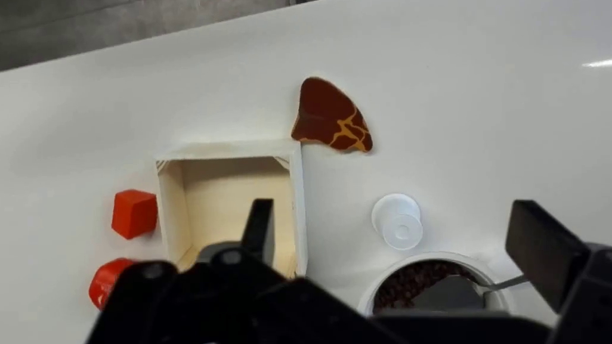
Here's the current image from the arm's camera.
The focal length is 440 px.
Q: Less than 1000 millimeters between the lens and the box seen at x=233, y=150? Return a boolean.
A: True
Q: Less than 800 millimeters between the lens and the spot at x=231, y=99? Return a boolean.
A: True
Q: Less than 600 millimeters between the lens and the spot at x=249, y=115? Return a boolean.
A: True
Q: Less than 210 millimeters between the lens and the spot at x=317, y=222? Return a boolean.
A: False
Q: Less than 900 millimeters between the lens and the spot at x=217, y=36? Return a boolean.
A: True
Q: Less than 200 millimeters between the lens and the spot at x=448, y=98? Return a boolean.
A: False
